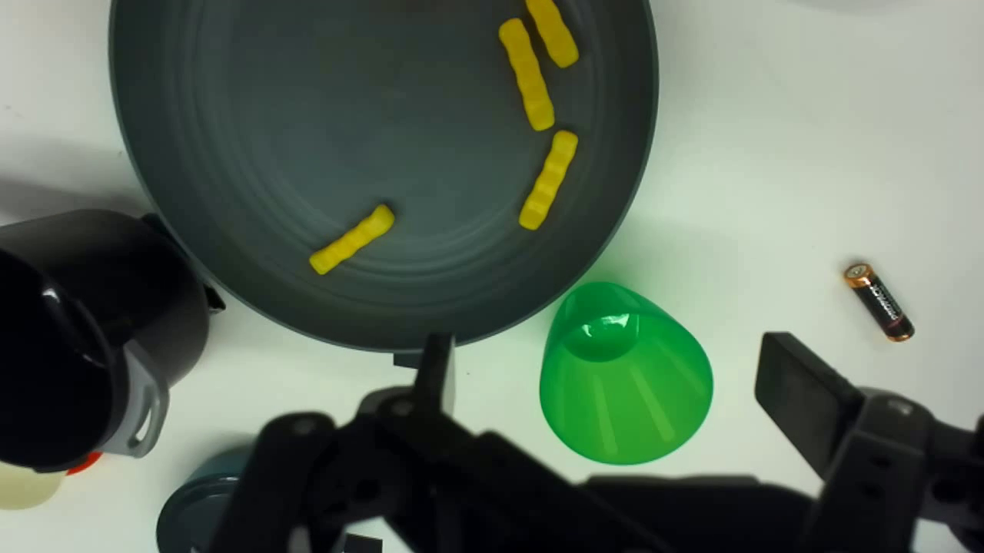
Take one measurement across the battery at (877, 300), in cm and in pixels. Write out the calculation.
Physical size ≈ 5.2 cm
Edges: (852, 264), (905, 340)
Size in pixels = √((905 - 852)² + (340 - 264)²) = 93 px
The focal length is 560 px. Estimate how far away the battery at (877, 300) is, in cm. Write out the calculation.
Depth = focal length × physical size / size in pixels = 560 × 5.2 / 93 = 31.3 cm
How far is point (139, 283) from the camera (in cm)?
26.8
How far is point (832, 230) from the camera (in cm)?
30.2
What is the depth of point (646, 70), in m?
0.257
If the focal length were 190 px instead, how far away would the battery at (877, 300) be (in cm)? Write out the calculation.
Depth = focal length × physical size / size in pixels = 190 × 5.2 / 93 = 10.6 cm
